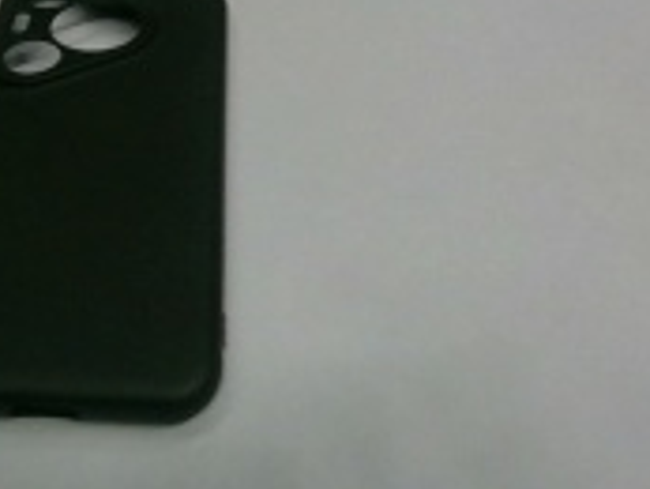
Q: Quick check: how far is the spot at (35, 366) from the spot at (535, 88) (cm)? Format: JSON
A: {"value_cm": 18.2}
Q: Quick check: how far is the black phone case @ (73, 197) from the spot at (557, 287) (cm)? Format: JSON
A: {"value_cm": 12.7}
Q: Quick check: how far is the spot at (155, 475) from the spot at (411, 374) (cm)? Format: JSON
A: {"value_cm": 6.4}
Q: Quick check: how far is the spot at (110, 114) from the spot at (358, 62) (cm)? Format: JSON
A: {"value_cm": 8.8}
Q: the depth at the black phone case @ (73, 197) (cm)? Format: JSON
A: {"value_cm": 20.5}
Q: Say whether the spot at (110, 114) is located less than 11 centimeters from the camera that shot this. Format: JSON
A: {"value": false}
